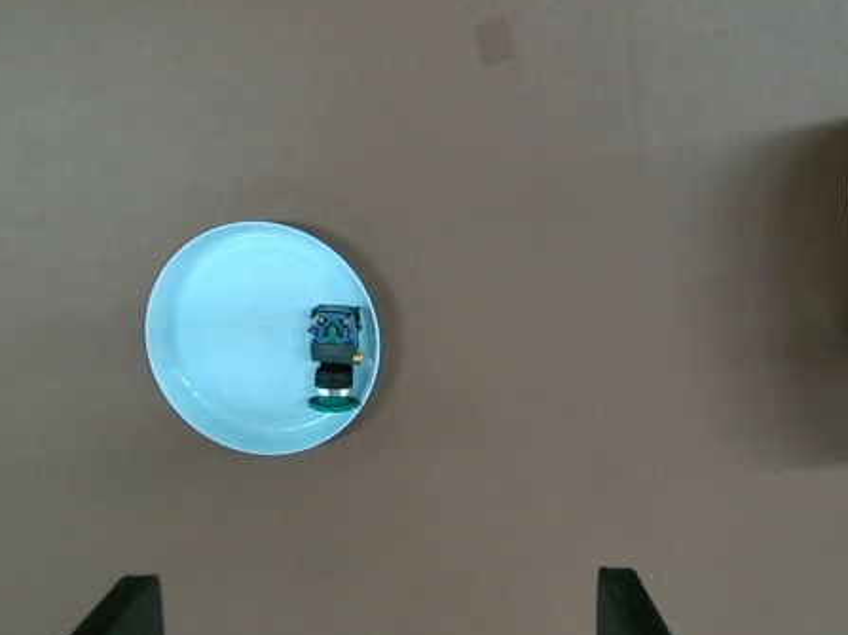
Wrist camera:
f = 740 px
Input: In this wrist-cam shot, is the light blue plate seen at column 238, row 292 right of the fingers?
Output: nope
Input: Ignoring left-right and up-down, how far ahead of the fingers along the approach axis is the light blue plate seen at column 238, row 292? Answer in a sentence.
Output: To be level with the light blue plate seen at column 238, row 292, the gripper must still advance 416 millimetres.
